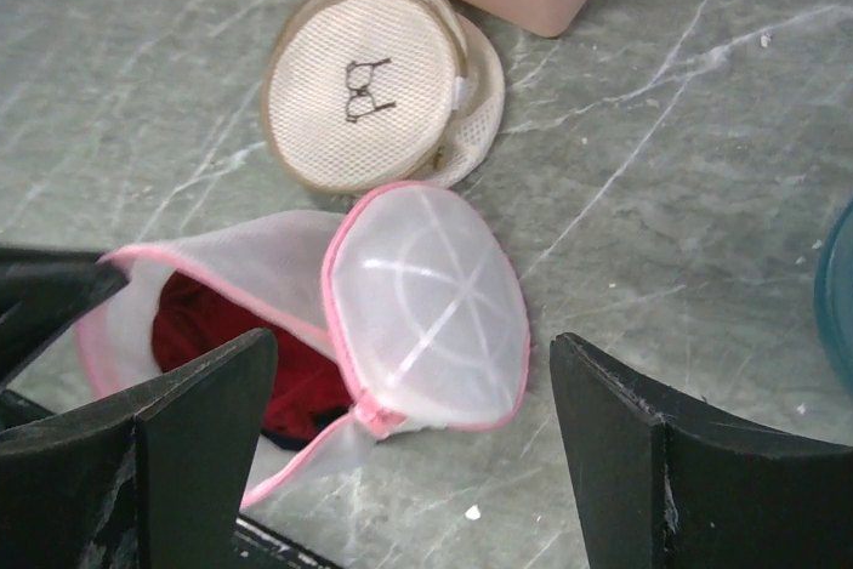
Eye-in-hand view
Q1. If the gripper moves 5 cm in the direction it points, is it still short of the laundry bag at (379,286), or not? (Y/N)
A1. Y

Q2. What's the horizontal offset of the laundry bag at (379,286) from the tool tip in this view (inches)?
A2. left: 0.9 in

